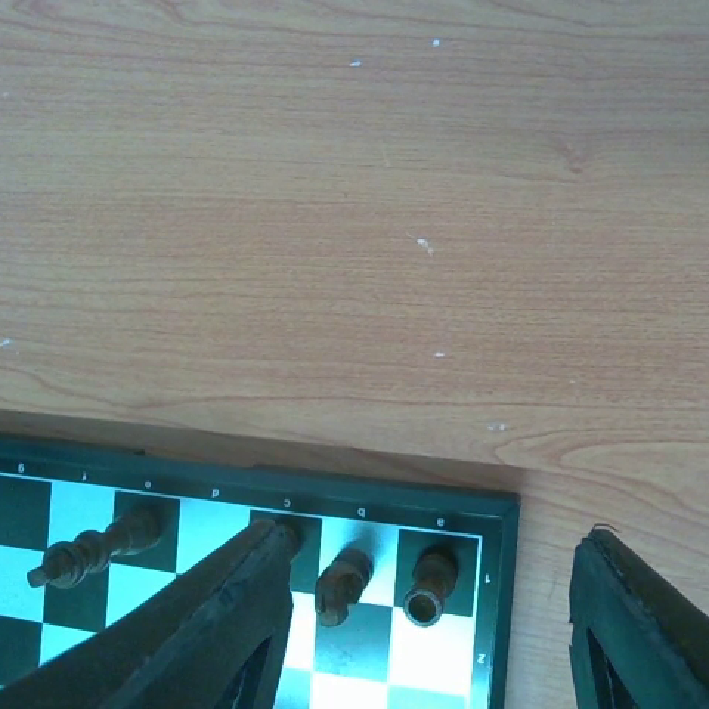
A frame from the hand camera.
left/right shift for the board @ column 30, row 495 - left 18.1 cm
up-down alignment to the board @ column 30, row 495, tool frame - down 9.6 cm
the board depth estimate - 25.5 cm
